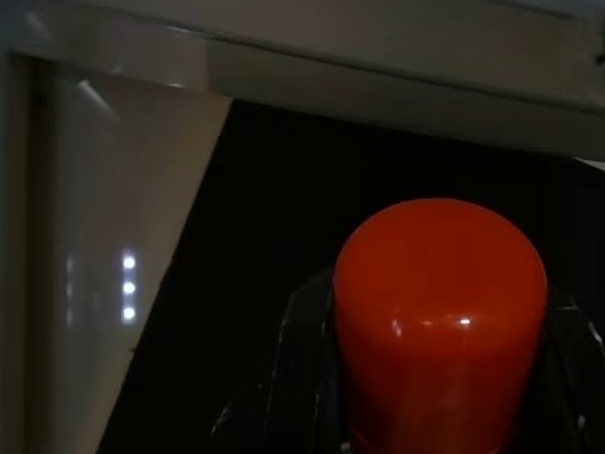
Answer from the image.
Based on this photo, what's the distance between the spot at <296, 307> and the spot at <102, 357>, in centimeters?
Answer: 56.2
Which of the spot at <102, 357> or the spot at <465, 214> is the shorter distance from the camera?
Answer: spot at <465, 214>
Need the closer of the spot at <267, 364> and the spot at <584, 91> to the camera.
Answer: spot at <267, 364>
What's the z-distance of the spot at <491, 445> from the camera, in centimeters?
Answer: 7.7
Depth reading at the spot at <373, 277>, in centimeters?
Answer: 7.0
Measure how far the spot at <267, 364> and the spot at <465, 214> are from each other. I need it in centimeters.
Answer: 3.0
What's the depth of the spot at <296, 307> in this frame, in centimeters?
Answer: 8.5
